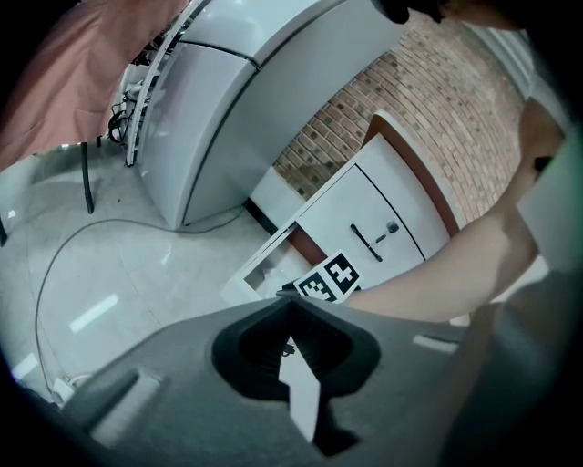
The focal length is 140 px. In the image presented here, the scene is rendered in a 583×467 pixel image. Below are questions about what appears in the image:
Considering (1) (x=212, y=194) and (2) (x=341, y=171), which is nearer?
(2) (x=341, y=171)

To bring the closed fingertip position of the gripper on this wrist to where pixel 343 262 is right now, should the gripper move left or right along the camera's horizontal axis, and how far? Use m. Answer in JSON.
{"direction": "right", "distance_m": 0.087}

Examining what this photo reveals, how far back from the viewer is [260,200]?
0.94m

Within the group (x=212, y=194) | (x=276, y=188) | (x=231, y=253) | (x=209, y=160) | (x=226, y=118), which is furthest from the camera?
(x=276, y=188)

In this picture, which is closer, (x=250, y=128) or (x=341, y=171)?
(x=341, y=171)

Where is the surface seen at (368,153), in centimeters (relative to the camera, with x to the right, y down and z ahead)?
(16.0, -16.0, 23.8)

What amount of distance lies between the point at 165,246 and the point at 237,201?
510mm

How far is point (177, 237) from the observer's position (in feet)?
1.72

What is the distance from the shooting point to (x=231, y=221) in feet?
2.67

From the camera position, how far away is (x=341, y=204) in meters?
0.30

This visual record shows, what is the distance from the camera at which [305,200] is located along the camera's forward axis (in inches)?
33.92

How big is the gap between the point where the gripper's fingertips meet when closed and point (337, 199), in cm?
24.6

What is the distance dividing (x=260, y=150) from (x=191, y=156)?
12.70 inches

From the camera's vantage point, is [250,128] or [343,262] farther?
[250,128]

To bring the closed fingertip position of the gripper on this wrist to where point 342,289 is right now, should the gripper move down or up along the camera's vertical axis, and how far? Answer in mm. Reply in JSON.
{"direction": "down", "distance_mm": 39}

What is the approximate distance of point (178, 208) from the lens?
436 millimetres

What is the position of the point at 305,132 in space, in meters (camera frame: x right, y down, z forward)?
(0.090, -0.587, 0.711)

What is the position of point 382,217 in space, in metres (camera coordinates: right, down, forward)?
(0.201, -0.031, 0.269)

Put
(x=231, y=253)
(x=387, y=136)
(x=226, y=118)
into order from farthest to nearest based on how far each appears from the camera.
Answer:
(x=231, y=253), (x=226, y=118), (x=387, y=136)

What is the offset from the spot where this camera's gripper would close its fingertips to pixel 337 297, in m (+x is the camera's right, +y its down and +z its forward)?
(0.064, 0.048, 0.083)

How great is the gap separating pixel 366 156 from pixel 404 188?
102mm

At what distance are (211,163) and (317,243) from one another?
1.415 feet

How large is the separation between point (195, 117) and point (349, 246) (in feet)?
1.81

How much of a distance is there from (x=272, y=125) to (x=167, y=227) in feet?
2.10

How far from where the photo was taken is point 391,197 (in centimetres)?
24.7

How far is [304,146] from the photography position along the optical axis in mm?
745

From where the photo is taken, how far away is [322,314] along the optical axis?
76 mm
